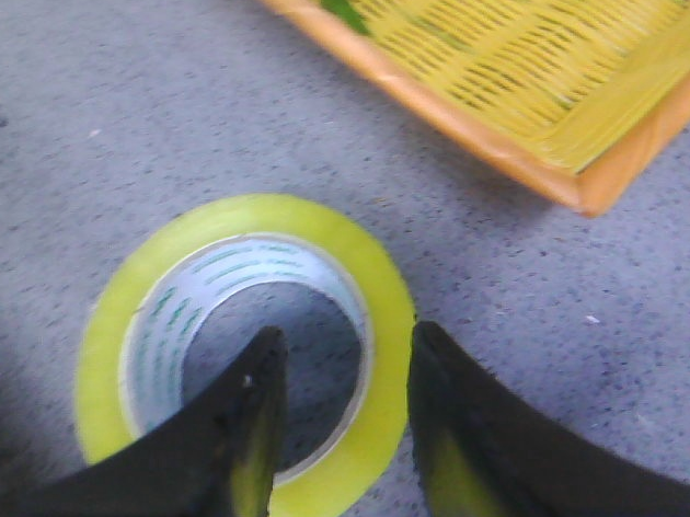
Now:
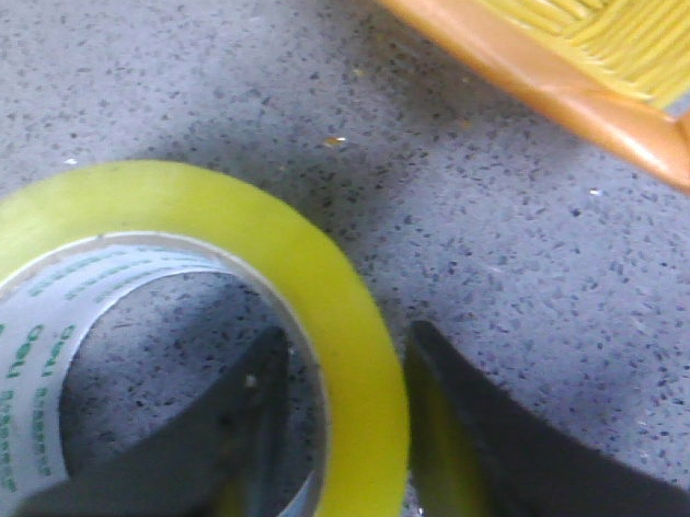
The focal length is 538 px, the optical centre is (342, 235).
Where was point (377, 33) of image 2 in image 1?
[410, 133]
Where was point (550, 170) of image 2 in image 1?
[526, 224]
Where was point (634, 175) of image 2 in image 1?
[585, 230]
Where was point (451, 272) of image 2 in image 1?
[456, 289]
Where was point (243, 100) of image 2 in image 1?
[319, 172]
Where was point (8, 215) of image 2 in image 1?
[192, 220]
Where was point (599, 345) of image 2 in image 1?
[559, 344]
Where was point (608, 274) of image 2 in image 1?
[566, 296]
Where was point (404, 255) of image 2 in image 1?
[423, 277]
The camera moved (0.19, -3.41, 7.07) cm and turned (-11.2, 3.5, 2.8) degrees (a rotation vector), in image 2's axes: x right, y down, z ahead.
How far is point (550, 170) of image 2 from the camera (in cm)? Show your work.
Same point in image 1: (526, 224)
Lens distortion: small
Corrected for the turn = (526, 224) rotated by (11.2, -3.5, -2.8) degrees = (491, 110)
Disparity in y = 110 − 170 = -60 px
Pixels from centre = 110 − 235 = -125 px
Depth = (focal length × move down − pixels from centre × move ahead) ÷ disparity = (538 × (-3.41) − (-125) × 7.07) ÷ (-60) = (-1834.58 − (-883.75)) ÷ (-60) = -950.83 ÷ (-60) = 15.8 cm
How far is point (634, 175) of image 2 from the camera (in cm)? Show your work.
Same point in image 1: (585, 230)
Lens distortion: small
Corrected for the turn = (585, 230) rotated by (11.2, -3.5, -2.8) degrees = (548, 114)
Disparity in x = 548 − 634 = -86 px
Pixels from centre = 548 − 342 = 206 px
Depth = (focal length × move right − pixels from centre × move ahead) ÷ disparity = (538 × 0.19 − 206 × 7.07) ÷ (-86) = (102.22 − 1456.42) ÷ (-86) = -1354.2 ÷ (-86) = 15.7 cm
